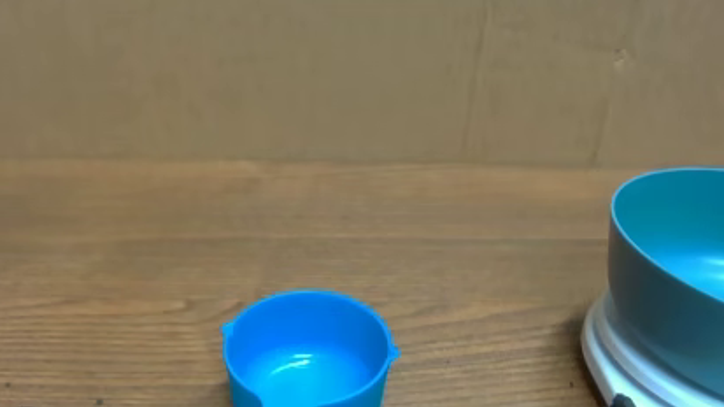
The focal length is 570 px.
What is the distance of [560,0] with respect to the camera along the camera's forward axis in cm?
56.6

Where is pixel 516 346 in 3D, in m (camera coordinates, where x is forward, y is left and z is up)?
(0.366, -0.099, -0.092)

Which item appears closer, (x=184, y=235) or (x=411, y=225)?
(x=184, y=235)

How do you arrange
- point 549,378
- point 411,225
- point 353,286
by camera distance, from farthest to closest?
point 411,225
point 353,286
point 549,378

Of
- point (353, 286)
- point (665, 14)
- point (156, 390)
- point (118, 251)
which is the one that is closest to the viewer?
point (156, 390)

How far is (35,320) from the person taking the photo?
362 mm

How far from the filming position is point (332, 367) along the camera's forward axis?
0.321 meters

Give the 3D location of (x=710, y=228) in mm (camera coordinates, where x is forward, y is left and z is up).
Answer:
(372, -222, -17)

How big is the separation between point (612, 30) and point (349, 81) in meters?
0.263

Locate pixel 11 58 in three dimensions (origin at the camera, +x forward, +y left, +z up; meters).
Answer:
(0.551, 0.346, 0.143)

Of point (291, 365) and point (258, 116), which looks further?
point (258, 116)

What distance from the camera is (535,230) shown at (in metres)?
0.505

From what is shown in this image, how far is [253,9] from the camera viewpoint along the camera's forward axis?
0.548 m

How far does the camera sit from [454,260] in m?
0.454

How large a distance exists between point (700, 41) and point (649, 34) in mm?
54

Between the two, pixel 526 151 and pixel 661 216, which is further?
pixel 526 151

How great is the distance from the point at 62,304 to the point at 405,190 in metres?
0.322

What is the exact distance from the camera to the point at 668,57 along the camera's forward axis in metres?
0.598

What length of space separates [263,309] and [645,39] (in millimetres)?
488

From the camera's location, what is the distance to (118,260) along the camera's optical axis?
1.407ft

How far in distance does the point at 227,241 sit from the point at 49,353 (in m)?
0.164

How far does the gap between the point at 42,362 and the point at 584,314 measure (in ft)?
1.166

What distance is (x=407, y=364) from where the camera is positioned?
34.6cm
